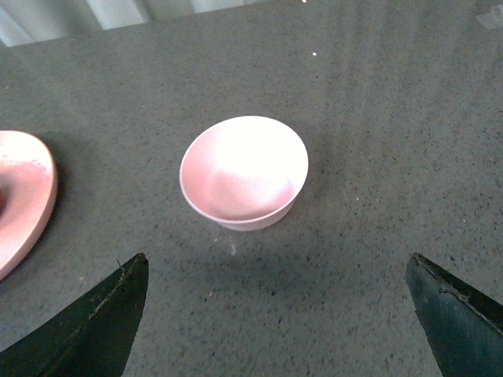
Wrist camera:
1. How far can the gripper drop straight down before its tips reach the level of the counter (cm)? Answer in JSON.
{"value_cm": 17.3}
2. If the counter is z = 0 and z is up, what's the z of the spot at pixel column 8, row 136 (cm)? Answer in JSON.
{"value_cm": 2.7}
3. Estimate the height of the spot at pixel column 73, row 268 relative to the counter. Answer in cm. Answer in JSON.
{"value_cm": 0.0}
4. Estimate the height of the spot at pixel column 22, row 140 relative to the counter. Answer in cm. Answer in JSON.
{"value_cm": 2.4}
